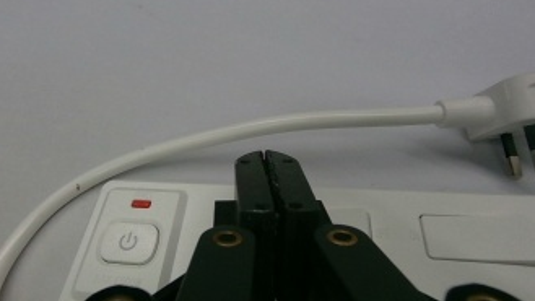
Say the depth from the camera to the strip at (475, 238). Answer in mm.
99 millimeters.
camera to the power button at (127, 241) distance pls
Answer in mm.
108 millimeters.
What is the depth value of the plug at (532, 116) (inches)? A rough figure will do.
5 inches.
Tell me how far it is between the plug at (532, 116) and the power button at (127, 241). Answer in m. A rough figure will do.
0.14 meters.
